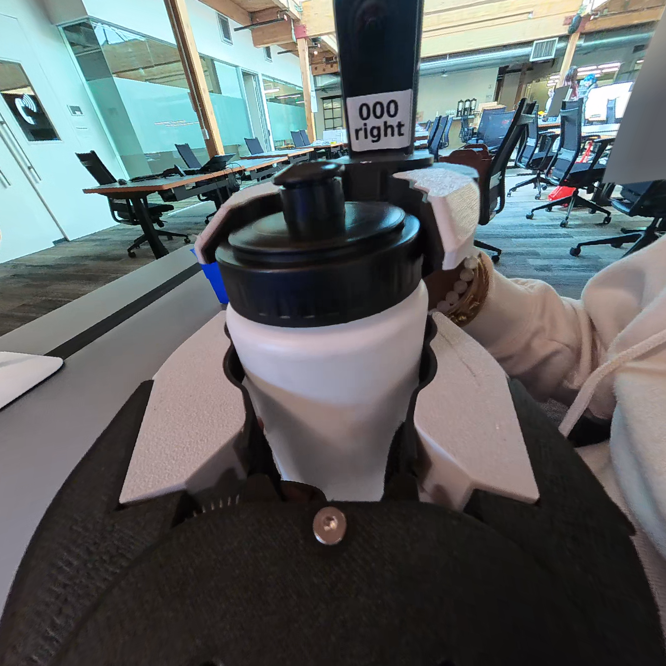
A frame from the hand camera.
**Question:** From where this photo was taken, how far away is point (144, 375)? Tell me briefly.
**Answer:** Close to 0.358 m.

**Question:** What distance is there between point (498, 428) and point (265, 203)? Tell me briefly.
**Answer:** About 0.110 m.

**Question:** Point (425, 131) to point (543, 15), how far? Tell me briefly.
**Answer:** Estimated: 2.957 m.

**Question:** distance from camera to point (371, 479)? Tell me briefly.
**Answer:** It's roughly 0.112 m from the lens.

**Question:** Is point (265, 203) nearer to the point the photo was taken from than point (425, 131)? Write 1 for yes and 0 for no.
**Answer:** 1

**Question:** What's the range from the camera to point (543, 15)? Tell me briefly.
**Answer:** Its depth is about 4.961 m.

